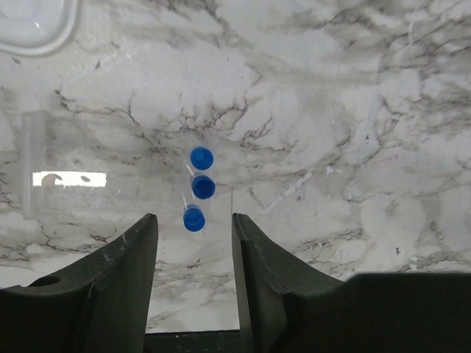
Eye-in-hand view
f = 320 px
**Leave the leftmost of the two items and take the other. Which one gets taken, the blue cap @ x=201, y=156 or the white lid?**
the blue cap

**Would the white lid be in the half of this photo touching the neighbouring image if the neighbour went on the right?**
no

